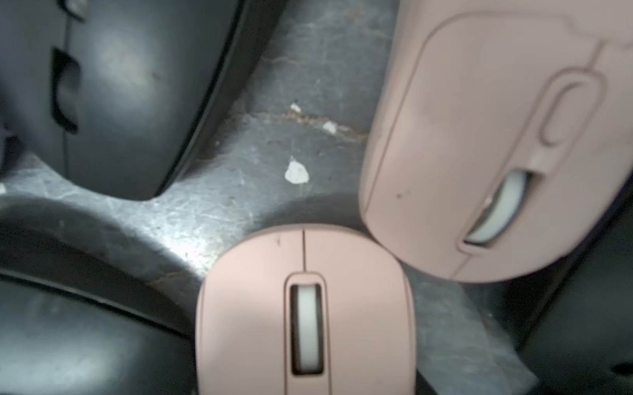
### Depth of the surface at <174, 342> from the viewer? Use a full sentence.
The surface at <174, 342> lies at roughly 0.074 meters from the camera.

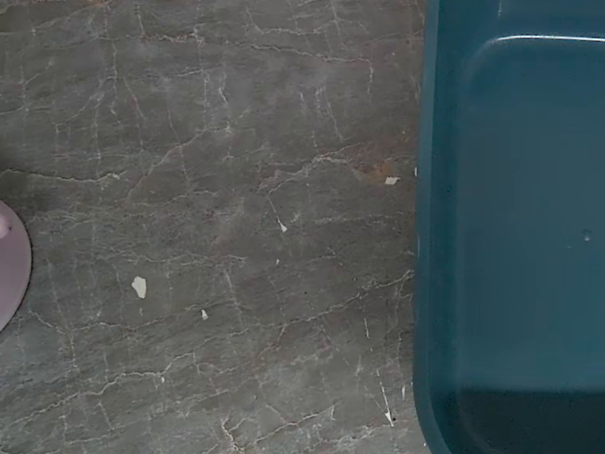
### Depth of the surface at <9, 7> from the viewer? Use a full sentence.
The surface at <9, 7> lies at roughly 0.372 meters from the camera.

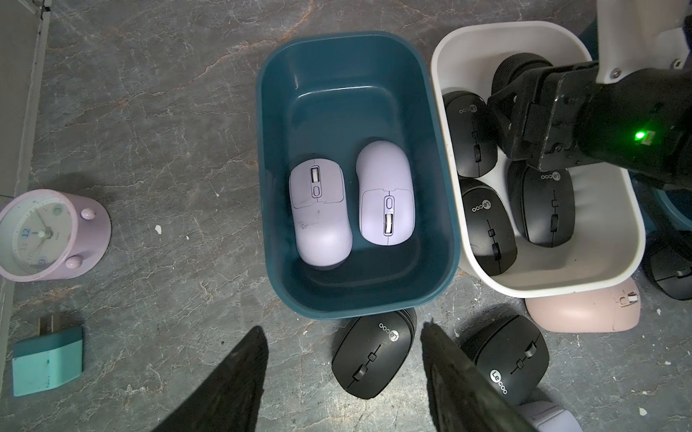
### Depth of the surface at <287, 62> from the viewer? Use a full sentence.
The surface at <287, 62> lies at roughly 0.247 meters from the camera.

